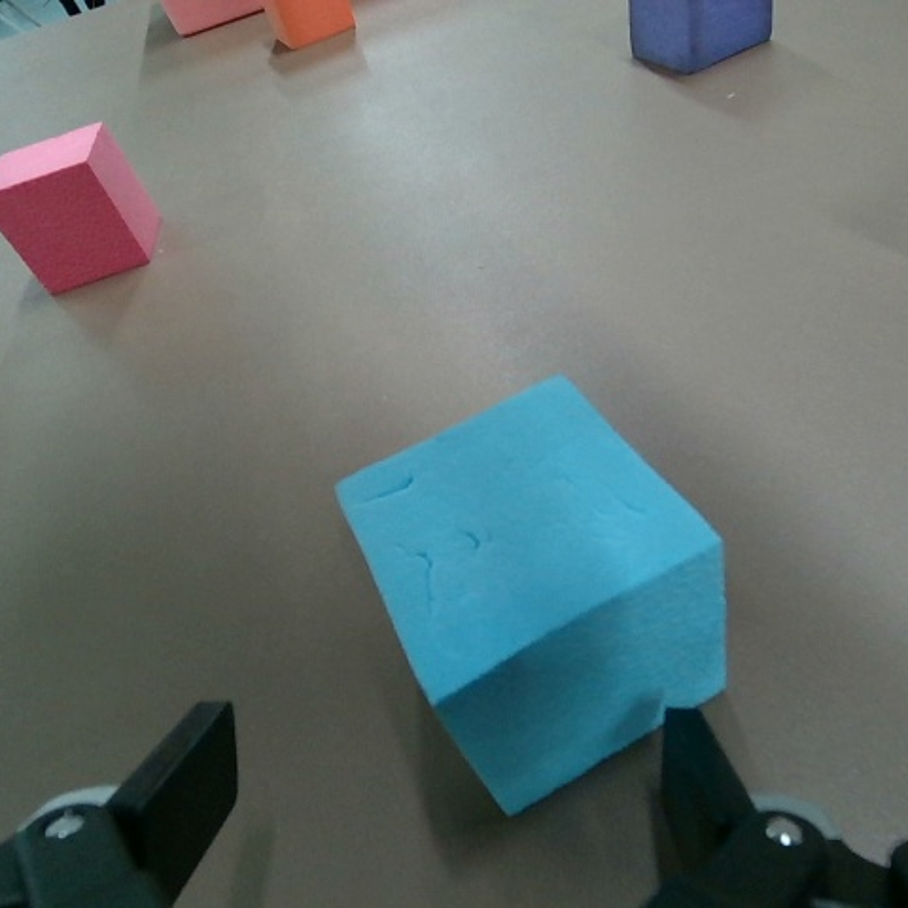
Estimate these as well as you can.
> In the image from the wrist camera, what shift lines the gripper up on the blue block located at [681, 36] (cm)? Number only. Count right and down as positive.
[+11.5, -26.9]
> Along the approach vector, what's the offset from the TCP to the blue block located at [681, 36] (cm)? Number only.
28.4
